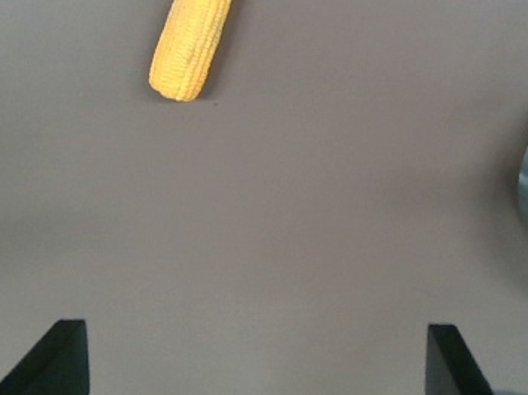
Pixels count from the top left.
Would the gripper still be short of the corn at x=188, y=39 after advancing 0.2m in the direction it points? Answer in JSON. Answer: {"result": true}
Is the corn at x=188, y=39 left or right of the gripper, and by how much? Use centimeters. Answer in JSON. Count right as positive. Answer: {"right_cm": -8.6}
